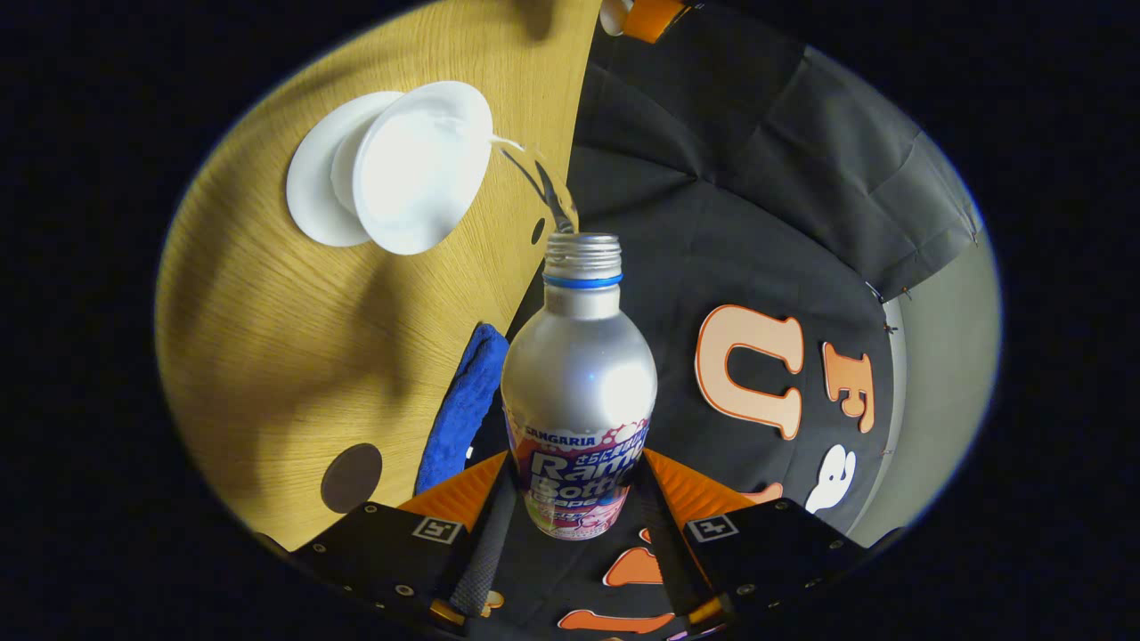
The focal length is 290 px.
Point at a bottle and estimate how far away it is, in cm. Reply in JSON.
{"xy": [580, 370], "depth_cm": 9.1}
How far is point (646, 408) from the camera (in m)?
0.102
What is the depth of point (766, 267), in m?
0.548
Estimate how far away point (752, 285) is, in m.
0.553
